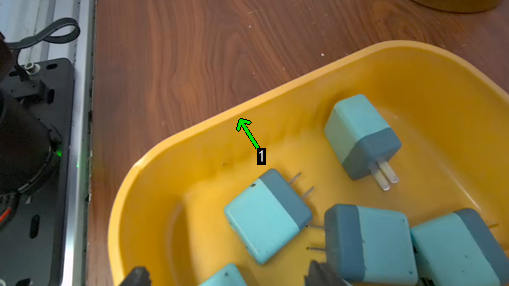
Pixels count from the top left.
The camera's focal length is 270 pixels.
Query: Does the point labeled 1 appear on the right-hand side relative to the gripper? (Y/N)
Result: Y.
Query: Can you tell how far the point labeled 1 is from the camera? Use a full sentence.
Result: Relative to the camera, the point labeled 1 sits at a depth of 176 mm.
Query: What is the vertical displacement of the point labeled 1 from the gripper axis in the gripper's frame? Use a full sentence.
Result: In the wrist view, the vertical jog that puts the tool tip in line with the point labeled 1 is 14 mm up.
